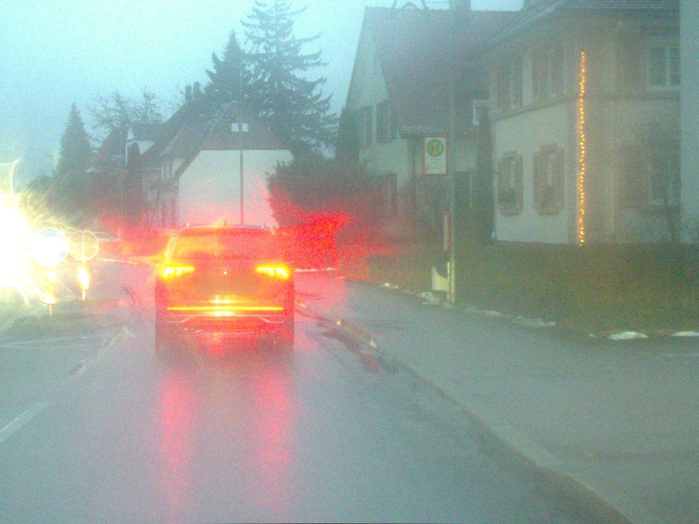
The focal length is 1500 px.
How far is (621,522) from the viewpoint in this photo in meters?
7.68

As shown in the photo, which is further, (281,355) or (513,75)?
(513,75)

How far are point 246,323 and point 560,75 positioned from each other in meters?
22.5

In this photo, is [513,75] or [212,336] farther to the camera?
[513,75]

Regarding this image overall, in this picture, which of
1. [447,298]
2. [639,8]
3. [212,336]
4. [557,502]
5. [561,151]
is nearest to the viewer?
[557,502]

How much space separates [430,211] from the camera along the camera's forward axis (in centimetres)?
5557

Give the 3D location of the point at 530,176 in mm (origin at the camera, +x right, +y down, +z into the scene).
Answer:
(5039, -2363, 41830)

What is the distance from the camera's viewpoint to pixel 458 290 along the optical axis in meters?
29.4

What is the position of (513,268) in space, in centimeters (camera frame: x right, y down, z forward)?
(265, 11, 2419)

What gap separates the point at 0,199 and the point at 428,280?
1194cm

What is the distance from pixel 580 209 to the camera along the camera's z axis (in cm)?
3700

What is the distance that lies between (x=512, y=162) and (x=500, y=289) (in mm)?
18260

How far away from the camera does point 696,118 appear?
29.3m

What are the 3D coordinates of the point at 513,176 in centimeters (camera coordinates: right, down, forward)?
(471, -243, 4303)

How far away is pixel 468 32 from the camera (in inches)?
2343

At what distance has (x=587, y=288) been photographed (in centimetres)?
1998

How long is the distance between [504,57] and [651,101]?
8.32m

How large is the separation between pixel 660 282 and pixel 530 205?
74.4ft

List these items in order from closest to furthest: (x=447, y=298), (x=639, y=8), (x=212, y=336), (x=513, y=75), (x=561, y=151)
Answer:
(x=212, y=336)
(x=447, y=298)
(x=639, y=8)
(x=561, y=151)
(x=513, y=75)

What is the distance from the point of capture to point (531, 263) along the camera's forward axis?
22807 mm

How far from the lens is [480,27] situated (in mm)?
59831

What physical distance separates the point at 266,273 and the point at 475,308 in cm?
872

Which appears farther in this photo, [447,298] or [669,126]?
[669,126]
